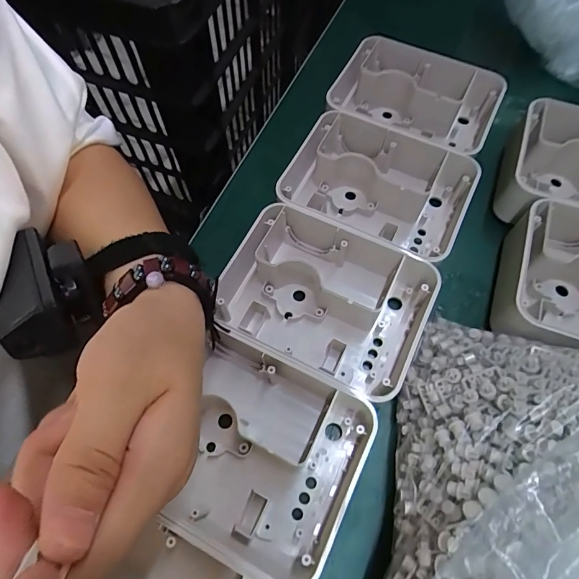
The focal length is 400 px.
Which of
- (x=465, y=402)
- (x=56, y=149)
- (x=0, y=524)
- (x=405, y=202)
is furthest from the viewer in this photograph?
(x=405, y=202)

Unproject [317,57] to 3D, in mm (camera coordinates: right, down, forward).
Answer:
(30, -250, 427)

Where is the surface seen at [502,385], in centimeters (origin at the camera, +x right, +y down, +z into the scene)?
(10.6, 4.8, 19.6)

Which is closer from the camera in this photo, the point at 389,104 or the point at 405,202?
the point at 405,202

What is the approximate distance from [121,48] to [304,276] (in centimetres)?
26.3

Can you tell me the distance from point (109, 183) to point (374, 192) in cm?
18.7

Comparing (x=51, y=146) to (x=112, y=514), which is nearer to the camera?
(x=112, y=514)

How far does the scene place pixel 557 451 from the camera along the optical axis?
165mm

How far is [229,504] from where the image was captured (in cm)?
23.0

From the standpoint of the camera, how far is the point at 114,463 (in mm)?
122

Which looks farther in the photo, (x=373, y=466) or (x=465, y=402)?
(x=373, y=466)

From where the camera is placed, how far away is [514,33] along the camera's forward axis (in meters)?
0.386

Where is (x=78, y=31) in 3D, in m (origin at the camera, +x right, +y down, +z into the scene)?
(-0.185, -0.227, 0.347)

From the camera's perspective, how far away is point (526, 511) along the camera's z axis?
156mm

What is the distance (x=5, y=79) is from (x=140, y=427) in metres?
0.175

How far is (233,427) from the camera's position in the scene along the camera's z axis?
0.249 meters

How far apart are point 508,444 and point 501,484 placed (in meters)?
0.019

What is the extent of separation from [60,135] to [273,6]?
388 mm

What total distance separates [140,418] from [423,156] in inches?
10.80

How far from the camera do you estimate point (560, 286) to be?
0.283m

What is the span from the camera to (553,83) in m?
0.377

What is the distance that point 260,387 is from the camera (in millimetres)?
259

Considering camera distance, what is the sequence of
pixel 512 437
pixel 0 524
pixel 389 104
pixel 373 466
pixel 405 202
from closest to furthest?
pixel 0 524, pixel 512 437, pixel 373 466, pixel 405 202, pixel 389 104
